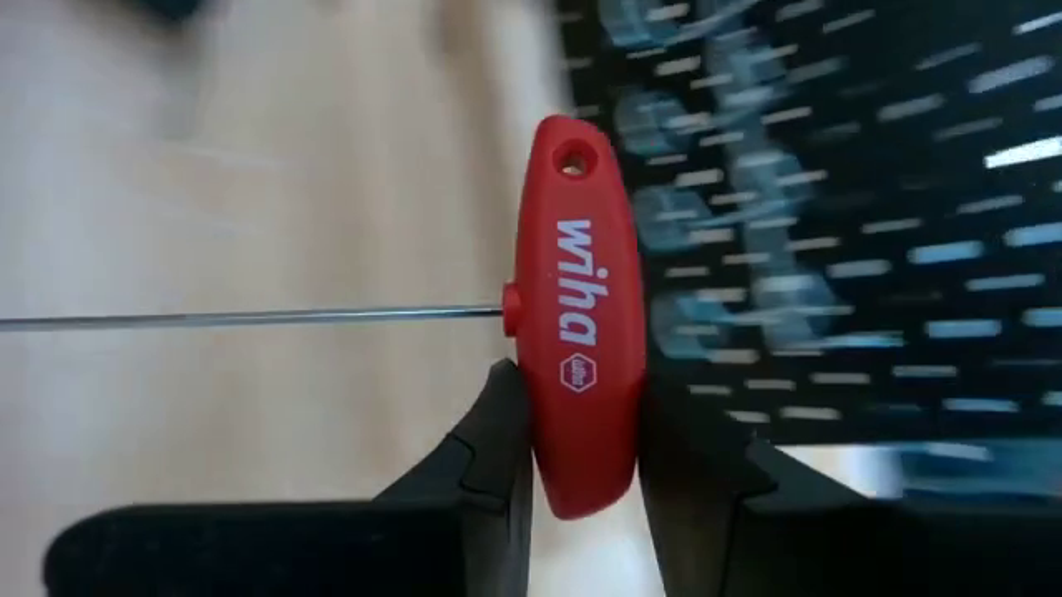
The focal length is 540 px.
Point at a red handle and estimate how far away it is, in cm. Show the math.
Position in the image: (573, 292)
Opposite edges: (558, 116), (589, 513)
Size in the image = √((589 - 558)² + (513 - 116)²) = 398 px
Actual size ≈ 7.4 cm
Depth = focal length × actual size / size in the image = 540 × 7.4 / 398 = 10.0 cm
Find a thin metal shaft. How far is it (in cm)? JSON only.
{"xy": [455, 312], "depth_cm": 23.0}
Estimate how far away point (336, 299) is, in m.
0.187
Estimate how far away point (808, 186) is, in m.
0.202
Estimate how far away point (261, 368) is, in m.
0.163
